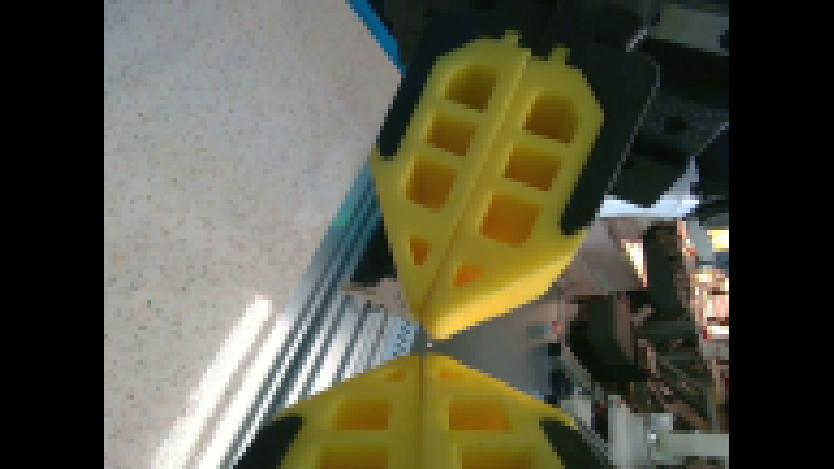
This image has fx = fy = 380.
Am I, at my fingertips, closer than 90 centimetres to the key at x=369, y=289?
Yes.
